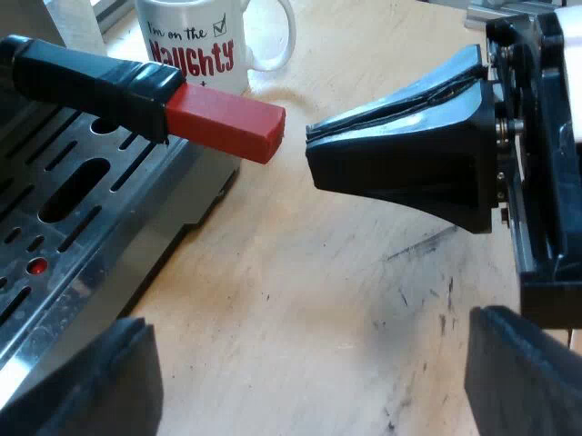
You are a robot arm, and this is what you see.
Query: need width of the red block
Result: 2.3 cm.
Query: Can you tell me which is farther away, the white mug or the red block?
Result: The white mug.
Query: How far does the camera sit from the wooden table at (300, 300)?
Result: 34.5 cm.
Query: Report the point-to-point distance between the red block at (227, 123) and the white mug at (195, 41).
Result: 22.8 cm.
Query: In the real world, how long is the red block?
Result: 4.8 cm.
